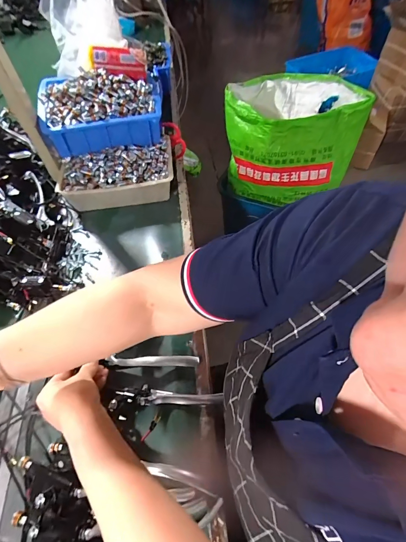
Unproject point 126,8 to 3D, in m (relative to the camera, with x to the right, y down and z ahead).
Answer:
(-0.359, -1.224, 1.385)

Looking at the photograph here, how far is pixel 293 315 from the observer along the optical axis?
10.93 inches

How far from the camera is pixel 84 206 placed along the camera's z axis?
2.180 feet

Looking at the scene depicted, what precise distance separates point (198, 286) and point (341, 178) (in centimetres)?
86.9

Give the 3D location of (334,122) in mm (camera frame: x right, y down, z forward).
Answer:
(381, -429, 858)

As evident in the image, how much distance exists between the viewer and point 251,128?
0.900 meters

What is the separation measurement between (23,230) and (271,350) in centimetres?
50.6

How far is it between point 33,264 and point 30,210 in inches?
4.89

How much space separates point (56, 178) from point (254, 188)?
62.7cm

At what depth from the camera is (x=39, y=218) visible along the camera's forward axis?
1.967 feet

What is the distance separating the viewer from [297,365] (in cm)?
26.2

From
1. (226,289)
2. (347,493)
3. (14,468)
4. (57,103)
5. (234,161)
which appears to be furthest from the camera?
(234,161)

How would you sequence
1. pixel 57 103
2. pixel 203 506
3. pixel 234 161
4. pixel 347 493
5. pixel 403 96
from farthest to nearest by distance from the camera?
pixel 403 96, pixel 234 161, pixel 57 103, pixel 203 506, pixel 347 493

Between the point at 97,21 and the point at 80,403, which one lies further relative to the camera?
the point at 97,21

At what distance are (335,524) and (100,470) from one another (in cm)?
20.2

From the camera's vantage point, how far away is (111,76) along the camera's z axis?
61.4 centimetres

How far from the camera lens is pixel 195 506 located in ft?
1.197

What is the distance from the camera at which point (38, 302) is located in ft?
1.769

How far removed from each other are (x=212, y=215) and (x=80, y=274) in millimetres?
1163

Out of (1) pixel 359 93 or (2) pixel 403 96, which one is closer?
(1) pixel 359 93

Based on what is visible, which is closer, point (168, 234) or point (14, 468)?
point (14, 468)

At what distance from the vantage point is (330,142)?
89.1 centimetres

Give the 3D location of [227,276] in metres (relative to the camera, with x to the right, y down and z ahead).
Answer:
(0.025, 0.006, 0.294)
